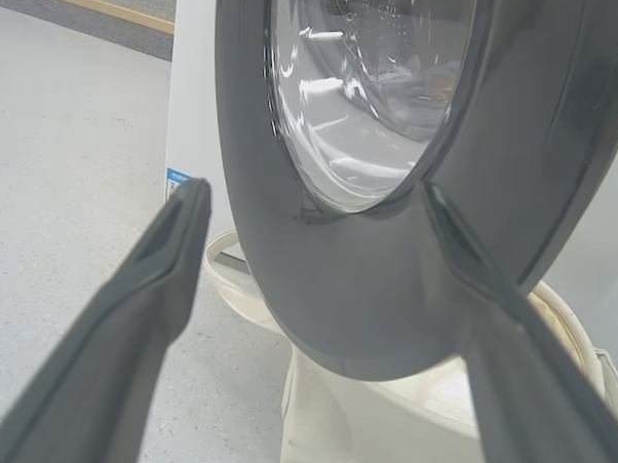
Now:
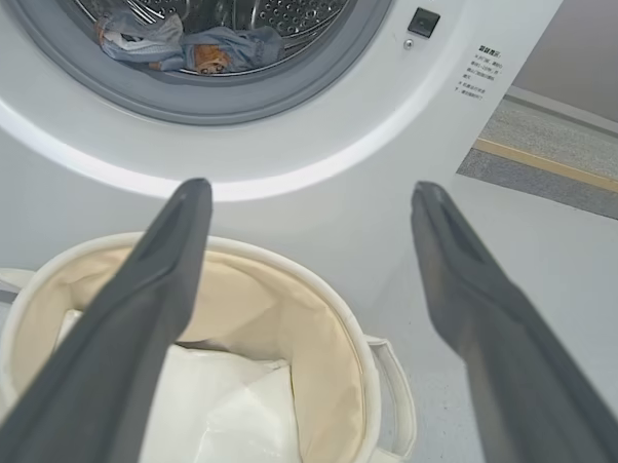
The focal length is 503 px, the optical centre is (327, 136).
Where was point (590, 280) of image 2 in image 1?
out of view
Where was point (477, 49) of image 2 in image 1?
out of view
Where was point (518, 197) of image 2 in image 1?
out of view
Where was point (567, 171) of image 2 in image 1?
out of view
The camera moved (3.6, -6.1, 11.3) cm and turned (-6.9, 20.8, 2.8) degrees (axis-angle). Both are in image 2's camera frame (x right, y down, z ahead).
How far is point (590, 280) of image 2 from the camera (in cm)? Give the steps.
Match in image 1: out of view, so can't triangulate
Estimated depth ~ 105.6 cm
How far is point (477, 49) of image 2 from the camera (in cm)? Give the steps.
Match in image 1: out of view, so can't triangulate
Estimated depth ~ 42.6 cm
